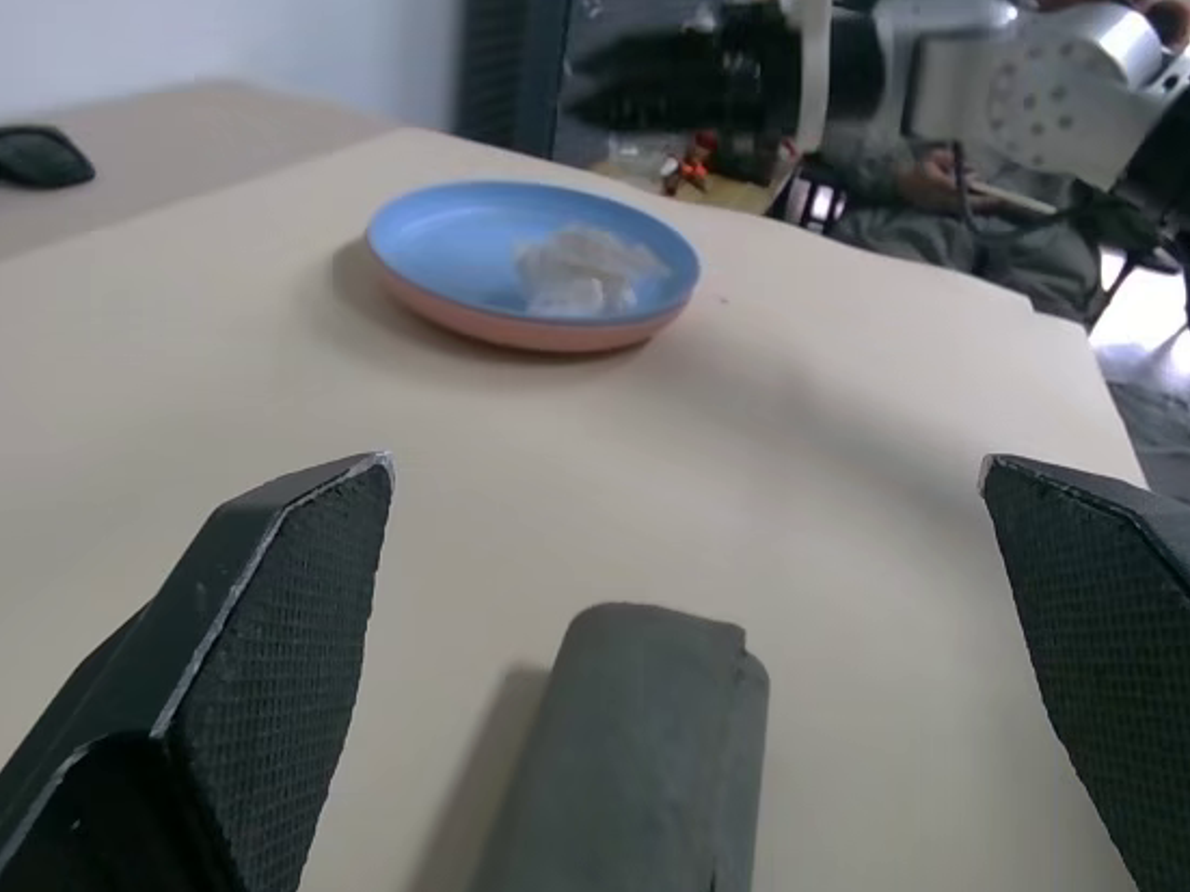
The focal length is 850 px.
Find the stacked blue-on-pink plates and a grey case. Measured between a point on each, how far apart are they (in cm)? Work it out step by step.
Stacked blue-on-pink plates: pixel (439, 251), depth: about 52.3 cm
Grey case: pixel (620, 782), depth: about 20.4 cm
Gap in the image plane: about 21.6 cm
Depth gap = 52.3 - 20.4 = 31.9 cm
Straight-line distance = sqrt(gap in the image plane^2 + depth gap^2) = sqrt(21.6^2 + 31.9^2) = 38.5 cm
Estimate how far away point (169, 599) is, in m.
0.067
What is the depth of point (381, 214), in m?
0.501
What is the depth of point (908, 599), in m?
0.329
